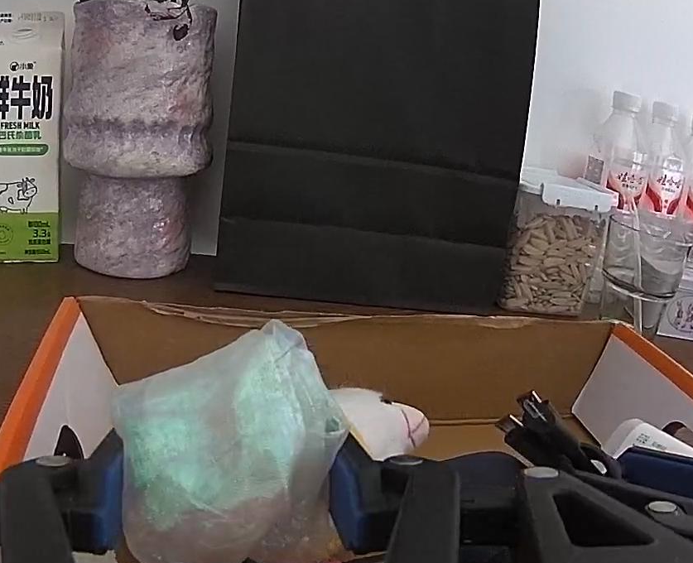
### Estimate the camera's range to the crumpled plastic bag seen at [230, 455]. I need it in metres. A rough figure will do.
Around 0.13 m

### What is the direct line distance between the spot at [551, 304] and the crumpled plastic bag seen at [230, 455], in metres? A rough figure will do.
Around 0.50 m

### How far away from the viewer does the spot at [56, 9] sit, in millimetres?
Around 522 mm

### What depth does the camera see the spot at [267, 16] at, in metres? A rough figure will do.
Around 0.46 m

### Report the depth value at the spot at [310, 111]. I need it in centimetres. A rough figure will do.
Around 49 cm

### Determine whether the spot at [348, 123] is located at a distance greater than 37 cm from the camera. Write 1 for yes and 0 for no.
1

